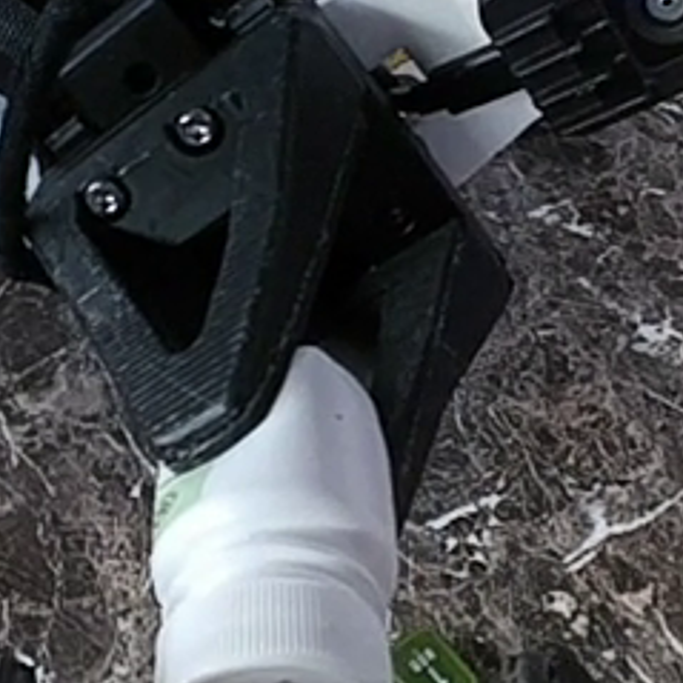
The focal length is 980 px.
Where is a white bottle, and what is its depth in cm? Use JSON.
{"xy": [275, 538], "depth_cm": 10.1}
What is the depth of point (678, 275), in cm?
52.0
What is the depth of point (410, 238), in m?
0.18
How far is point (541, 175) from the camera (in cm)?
60.5
